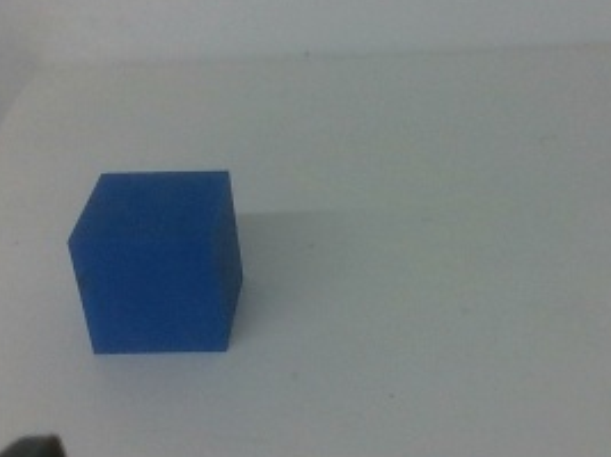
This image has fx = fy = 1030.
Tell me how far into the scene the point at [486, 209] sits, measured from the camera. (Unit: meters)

0.470

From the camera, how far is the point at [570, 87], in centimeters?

57.9

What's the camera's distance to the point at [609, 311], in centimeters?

39.6

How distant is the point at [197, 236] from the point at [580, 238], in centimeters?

17.3

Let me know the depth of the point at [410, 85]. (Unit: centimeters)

59.6

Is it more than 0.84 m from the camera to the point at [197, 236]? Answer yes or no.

no

